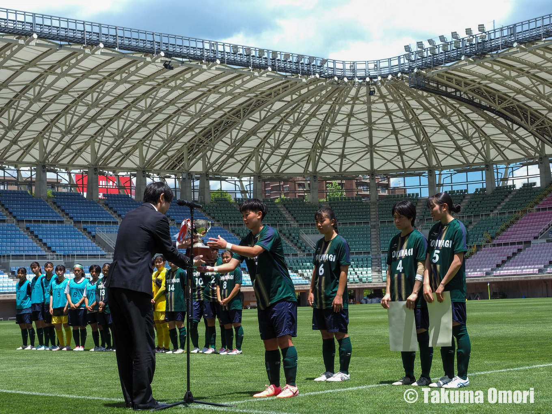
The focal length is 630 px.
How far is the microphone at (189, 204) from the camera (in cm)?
648.8
